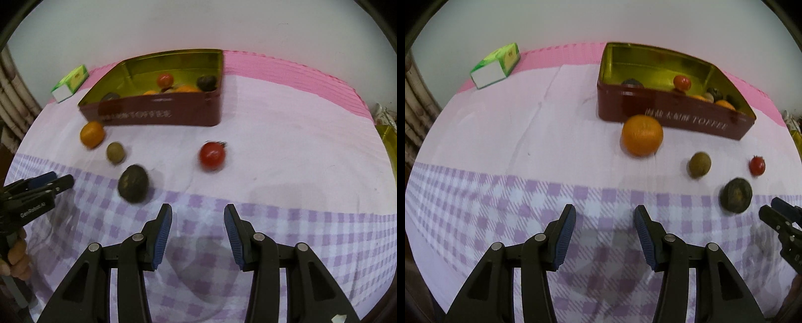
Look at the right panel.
the orange at pixel x=642, y=135 est. width (cm)	4.0
farther item, the orange at pixel x=642, y=135 vs the green box at pixel x=498, y=64	green box
less depth (the bench at pixel x=503, y=139 vs the little green-brown fruit at pixel x=699, y=165)	little green-brown fruit
estimated 3D distance, the bench at pixel x=503, y=139 to the tin at pixel x=675, y=119 (cm)	21.1
